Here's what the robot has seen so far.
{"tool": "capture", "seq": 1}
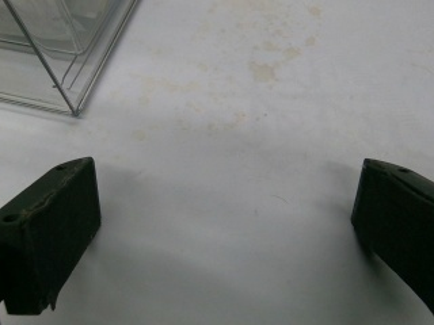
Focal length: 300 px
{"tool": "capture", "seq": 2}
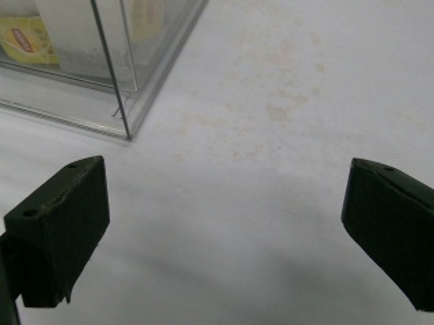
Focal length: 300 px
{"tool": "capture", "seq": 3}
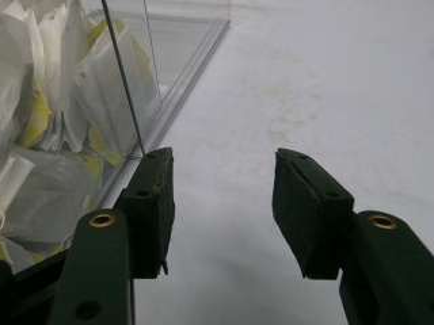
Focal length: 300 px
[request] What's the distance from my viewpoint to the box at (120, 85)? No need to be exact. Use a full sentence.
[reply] The range from the camera to the box at (120, 85) is 0.13 m.
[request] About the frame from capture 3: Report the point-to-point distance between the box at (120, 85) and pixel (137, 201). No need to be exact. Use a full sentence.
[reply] The actual distance between the box at (120, 85) and pixel (137, 201) is close to 0.08 m.
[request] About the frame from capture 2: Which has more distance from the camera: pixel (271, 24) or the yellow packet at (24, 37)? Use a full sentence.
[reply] Between the yellow packet at (24, 37) and pixel (271, 24), the object deeper in the scene is pixel (271, 24).
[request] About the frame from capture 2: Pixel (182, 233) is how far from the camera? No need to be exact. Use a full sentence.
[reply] Pixel (182, 233) appears at a camera distance of 0.12 m.
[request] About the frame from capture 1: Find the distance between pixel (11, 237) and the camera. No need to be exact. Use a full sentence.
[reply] Pixel (11, 237) sits 0.05 m from the camera.
